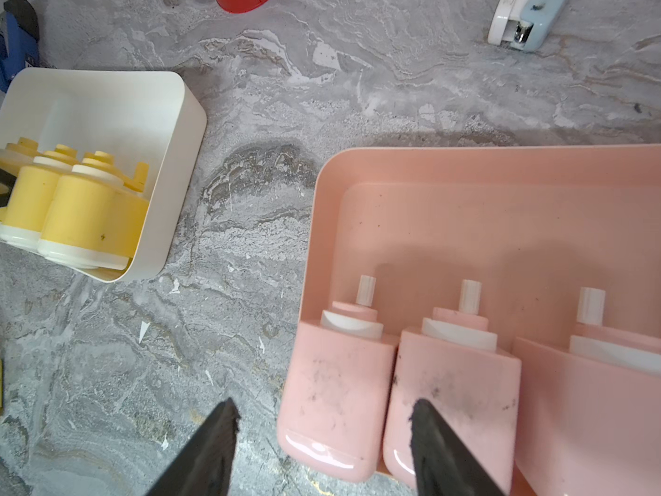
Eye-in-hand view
- Would choosing the end pink sharpener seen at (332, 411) be an error if the request was for whichever of the end pink sharpener and the blue stapler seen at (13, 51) is further left in the image?
= yes
- Between the blue stapler and the image centre, which has the larger pixel x-coordinate, the object or the centre?
= the centre
- Suppose the wrist-camera picture is spun 180 degrees. Of the end pink sharpener or the blue stapler, which ends up closer to the image's bottom?
= the blue stapler
- If the pale pink plastic tray seen at (660, 224) must leave the photo by the nearest side, which way does it travel, left or right?
= right
- With two side-by-side cameras at this spot, which would have the smaller pixel offset between views: the blue stapler or the end pink sharpener?
= the blue stapler
